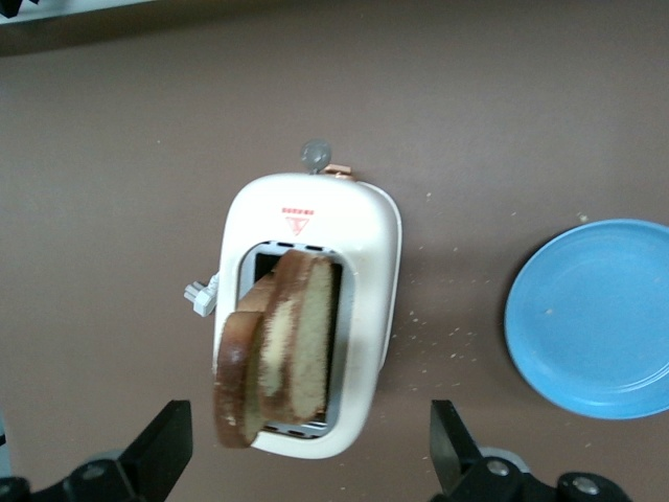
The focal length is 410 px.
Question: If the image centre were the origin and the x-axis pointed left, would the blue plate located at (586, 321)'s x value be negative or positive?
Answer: negative

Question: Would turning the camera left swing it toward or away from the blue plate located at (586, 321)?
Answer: away from

